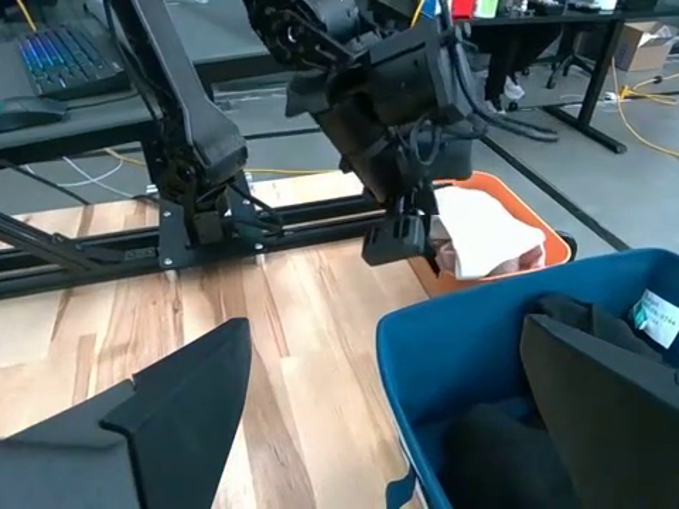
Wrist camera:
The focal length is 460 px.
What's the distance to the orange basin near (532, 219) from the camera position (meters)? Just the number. 0.524
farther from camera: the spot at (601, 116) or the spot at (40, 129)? spot at (601, 116)
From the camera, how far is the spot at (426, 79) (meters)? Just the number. 0.322
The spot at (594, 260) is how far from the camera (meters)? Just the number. 0.372
